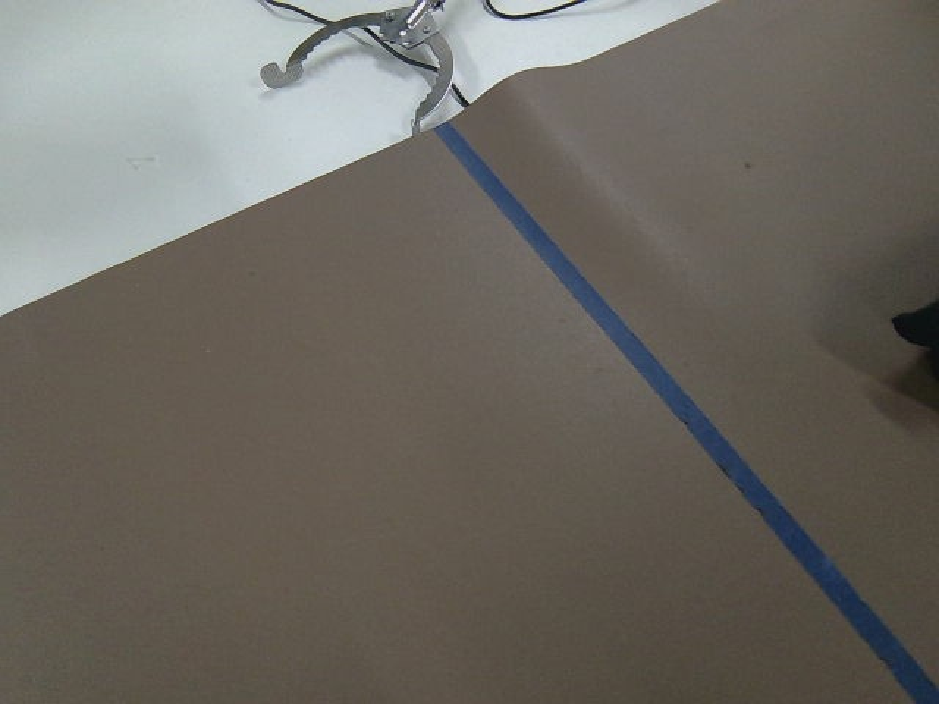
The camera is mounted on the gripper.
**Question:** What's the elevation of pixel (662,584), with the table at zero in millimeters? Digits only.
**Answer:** 109

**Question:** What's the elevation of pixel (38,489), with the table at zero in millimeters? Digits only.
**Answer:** 104

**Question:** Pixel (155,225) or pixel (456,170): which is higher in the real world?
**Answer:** pixel (456,170)

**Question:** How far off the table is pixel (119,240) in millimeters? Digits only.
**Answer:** 0

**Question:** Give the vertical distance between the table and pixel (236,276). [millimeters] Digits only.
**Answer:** 106

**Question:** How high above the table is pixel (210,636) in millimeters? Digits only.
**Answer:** 105

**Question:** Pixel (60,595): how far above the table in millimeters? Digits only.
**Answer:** 104

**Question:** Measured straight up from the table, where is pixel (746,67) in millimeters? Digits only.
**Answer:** 109

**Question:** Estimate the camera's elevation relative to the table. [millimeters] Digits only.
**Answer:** 377

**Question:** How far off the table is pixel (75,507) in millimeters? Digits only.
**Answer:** 104

